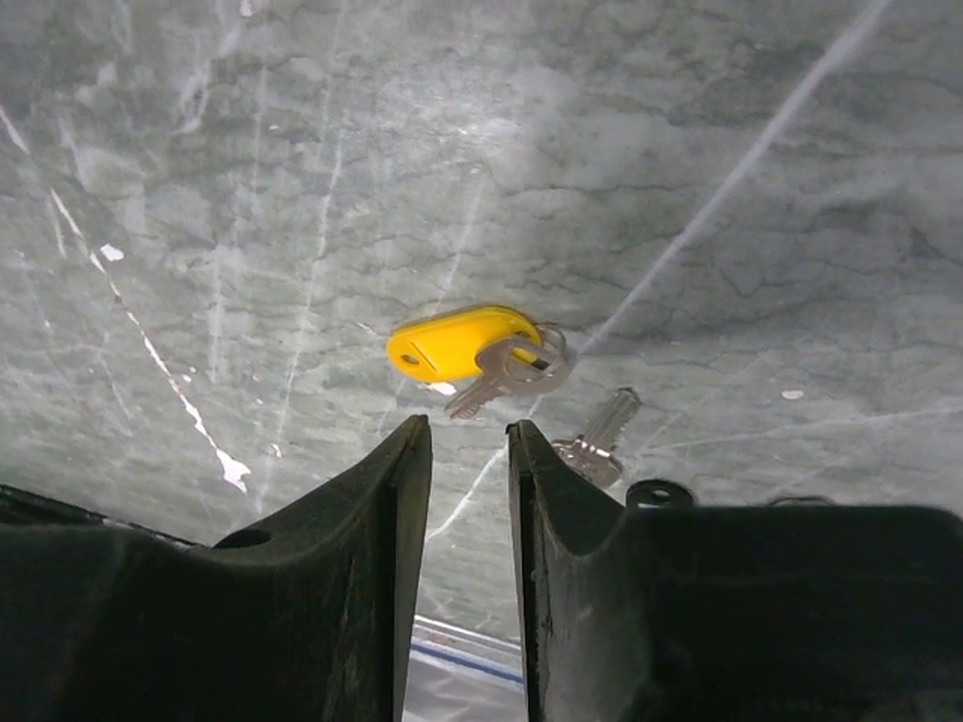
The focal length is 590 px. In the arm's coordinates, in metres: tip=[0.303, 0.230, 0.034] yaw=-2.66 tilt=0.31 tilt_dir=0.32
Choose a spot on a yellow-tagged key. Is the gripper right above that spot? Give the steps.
Yellow-tagged key: pixel (437, 349)
Where the gripper would land: (505, 363)
Error right in the image ≈ -0.021 m
Error up in the image ≈ -0.003 m
Image right, in the arm's axes = (cos(yaw), sin(yaw)) = (cos(-2.66), sin(-2.66)) = (-0.886, -0.463)
Image up, in the arm's axes = (-sin(yaw), cos(yaw)) = (0.463, -0.886)
Move = error right * image right + error up * image up = -0.021 * (-0.886, -0.463) + (-0.003) * (0.463, -0.886) = (0.017, 0.012) m
Goal = tip + move = (0.303, 0.230) + (0.017, 0.012) = (0.320, 0.242) m
Distance to move = sqrt(0.017^2 + 0.012^2) = 0.021 m
Lined up (within 0.02 m)? 0.021 >= 0.02, so no
